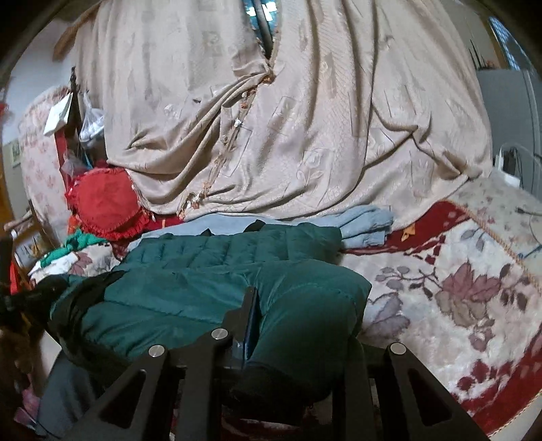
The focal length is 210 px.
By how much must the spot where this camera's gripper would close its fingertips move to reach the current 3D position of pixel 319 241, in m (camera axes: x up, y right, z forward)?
(0.034, 0.078, 0.221)

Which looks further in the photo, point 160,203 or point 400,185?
point 160,203

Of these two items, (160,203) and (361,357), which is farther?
(160,203)

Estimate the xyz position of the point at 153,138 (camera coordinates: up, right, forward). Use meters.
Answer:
(0.410, -0.481, 0.672)

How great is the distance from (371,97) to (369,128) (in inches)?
4.32

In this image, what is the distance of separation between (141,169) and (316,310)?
0.81m

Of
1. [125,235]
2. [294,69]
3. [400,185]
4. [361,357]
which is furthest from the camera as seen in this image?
[125,235]

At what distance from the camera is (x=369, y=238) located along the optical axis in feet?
1.41

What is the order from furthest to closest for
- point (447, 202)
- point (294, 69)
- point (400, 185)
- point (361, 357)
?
1. point (294, 69)
2. point (400, 185)
3. point (447, 202)
4. point (361, 357)

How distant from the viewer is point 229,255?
0.34m

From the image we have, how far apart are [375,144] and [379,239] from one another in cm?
27.0

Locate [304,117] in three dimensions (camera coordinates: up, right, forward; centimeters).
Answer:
(36.3, 9.3, 53.9)

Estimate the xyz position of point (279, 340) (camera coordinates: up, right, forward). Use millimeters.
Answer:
(-39, 3, 75)

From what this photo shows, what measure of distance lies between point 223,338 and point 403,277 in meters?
0.34

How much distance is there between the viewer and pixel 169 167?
660mm

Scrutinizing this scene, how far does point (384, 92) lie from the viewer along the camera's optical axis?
1.504 feet

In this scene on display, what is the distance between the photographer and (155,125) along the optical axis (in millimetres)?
708

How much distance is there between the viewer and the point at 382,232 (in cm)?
43.3

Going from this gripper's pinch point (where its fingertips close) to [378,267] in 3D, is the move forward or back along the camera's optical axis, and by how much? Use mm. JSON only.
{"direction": "forward", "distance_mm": 217}

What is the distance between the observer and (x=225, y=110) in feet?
1.92

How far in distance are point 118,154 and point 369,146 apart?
1023mm

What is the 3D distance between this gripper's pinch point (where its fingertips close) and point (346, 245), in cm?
34.8

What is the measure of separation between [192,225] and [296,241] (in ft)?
1.29

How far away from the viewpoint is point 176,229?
60.7 cm

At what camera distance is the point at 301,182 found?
21.66 inches

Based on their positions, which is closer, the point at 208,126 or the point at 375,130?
the point at 375,130

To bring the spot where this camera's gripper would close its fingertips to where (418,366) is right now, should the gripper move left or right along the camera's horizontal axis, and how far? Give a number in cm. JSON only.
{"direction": "right", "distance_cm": 5.3}
